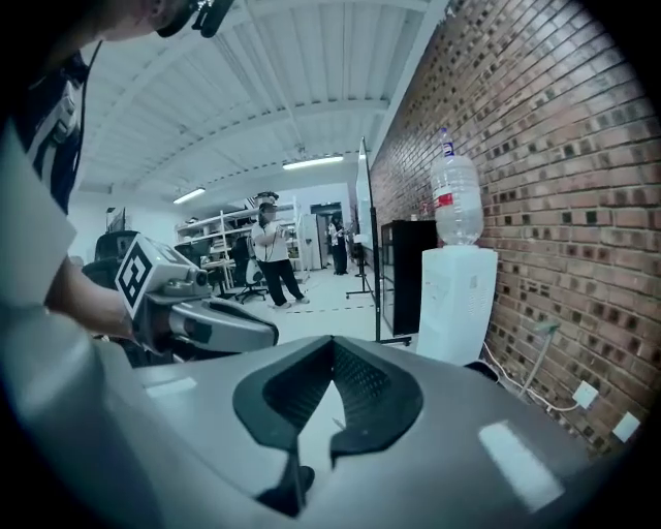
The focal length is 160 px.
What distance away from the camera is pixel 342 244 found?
3806mm

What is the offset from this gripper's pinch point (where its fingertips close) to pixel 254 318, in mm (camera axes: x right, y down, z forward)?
(-77, 8, 44)

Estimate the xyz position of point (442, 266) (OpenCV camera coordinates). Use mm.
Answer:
(505, 21, 640)

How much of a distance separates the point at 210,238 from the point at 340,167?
3.728 m

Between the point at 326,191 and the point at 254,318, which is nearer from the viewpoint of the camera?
the point at 254,318

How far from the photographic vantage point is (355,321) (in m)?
1.691

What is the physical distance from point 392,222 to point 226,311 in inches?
49.35

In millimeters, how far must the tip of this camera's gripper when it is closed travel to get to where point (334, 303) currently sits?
2211

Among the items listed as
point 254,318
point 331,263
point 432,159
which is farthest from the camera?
point 331,263

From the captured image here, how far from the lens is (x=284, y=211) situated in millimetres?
3634

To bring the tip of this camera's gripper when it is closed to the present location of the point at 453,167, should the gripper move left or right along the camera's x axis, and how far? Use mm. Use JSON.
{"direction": "right", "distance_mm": 565}

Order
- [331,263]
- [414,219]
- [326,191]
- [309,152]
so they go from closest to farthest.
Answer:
[414,219] < [309,152] < [326,191] < [331,263]

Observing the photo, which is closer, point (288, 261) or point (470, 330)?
point (470, 330)

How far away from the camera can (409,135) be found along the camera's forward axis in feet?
4.202

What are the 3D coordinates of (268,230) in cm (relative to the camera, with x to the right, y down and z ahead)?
(-84.6, -39.6, 190.4)

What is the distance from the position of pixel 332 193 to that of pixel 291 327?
3434mm

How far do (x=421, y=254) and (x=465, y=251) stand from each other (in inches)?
25.73

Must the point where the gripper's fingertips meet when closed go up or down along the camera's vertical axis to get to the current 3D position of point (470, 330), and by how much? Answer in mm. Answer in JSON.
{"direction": "down", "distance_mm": 284}

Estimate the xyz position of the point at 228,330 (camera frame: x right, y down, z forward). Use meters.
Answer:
(-0.091, 0.060, 0.115)

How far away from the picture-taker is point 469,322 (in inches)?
22.83

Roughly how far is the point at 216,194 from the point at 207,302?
16.127ft

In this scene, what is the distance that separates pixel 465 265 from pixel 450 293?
14.0cm

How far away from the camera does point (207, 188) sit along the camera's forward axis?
130.26 inches

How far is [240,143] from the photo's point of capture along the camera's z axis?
2125mm

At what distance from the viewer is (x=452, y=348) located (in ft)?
1.977

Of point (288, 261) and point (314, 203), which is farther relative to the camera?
point (314, 203)

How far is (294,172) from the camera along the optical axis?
338.1 cm
